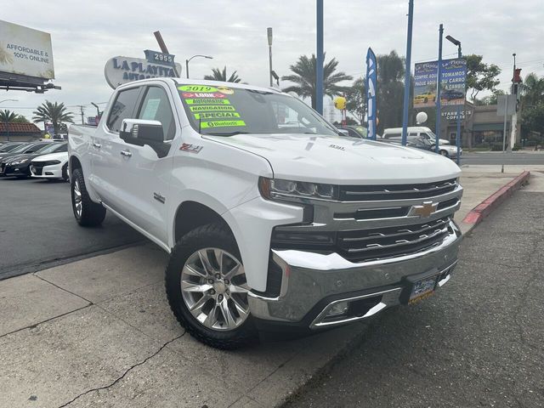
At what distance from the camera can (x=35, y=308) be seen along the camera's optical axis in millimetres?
3477

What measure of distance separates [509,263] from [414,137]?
86.3 feet

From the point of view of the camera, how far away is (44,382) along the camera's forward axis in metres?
2.52

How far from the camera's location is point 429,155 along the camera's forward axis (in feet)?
10.5

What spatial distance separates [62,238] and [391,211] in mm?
4657

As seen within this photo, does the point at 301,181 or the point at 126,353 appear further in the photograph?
the point at 126,353

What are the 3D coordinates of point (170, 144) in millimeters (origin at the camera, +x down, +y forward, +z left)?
(-457, 3334, 785)

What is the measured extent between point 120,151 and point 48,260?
1.56 m

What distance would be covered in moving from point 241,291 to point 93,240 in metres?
3.55

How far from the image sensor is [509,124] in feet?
157

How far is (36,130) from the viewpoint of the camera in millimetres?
65062

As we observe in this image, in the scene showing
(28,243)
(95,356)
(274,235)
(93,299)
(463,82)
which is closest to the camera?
(274,235)

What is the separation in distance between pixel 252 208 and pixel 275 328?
70 cm

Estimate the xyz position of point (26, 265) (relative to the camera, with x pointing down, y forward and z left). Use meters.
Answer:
(0.65, 4.54, 2.58)

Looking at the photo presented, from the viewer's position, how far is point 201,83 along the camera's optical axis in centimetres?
395

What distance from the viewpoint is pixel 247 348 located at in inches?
114

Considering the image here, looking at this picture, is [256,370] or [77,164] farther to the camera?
[77,164]

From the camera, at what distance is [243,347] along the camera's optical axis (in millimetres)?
2816

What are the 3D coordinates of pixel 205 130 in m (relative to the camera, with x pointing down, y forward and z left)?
(-0.56, 3.27, 0.51)

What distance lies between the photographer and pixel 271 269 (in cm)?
238

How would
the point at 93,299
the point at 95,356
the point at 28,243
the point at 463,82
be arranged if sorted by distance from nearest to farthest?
the point at 95,356 → the point at 93,299 → the point at 28,243 → the point at 463,82

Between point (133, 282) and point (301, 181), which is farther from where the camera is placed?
point (133, 282)

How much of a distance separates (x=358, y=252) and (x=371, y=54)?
29.3 feet
